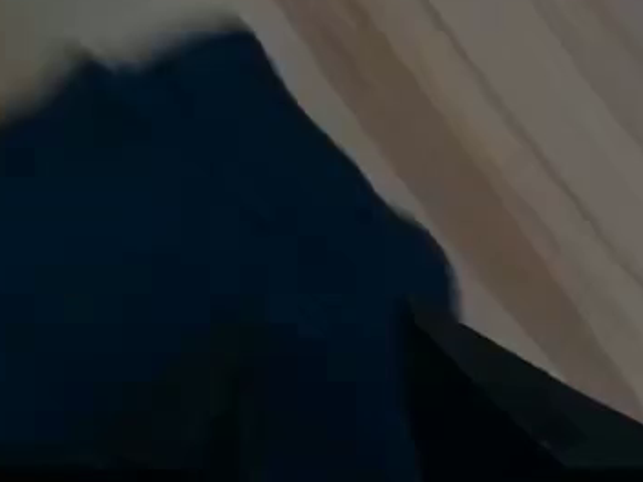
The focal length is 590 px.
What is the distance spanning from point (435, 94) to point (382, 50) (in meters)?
0.02

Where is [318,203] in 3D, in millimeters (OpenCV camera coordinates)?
(-1, -12, 187)

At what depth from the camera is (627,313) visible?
205 mm

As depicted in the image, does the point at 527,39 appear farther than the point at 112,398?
Yes

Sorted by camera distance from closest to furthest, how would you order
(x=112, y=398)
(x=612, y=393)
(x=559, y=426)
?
(x=559, y=426)
(x=112, y=398)
(x=612, y=393)

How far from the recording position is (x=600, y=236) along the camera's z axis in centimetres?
21.0

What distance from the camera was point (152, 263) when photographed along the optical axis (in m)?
0.17

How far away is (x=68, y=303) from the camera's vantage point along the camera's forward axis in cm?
16.2

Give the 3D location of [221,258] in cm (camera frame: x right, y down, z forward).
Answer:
(-3.0, 0.5, 17.5)

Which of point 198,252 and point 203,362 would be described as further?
point 198,252

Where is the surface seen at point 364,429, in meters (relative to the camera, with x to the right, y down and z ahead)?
(0.012, 0.053, 0.172)

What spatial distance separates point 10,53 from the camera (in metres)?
0.18

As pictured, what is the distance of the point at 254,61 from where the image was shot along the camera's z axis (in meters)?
0.20

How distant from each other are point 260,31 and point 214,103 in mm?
34

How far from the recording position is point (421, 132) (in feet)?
0.68

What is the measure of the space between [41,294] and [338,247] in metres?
0.09

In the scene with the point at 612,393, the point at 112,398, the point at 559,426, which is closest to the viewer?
the point at 559,426

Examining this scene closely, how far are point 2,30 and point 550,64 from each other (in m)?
0.19

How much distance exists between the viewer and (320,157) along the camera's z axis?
19.2cm

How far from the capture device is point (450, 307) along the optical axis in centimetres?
19.2

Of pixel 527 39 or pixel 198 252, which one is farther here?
pixel 527 39

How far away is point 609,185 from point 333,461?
13.5cm

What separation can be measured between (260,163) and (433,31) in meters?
0.09
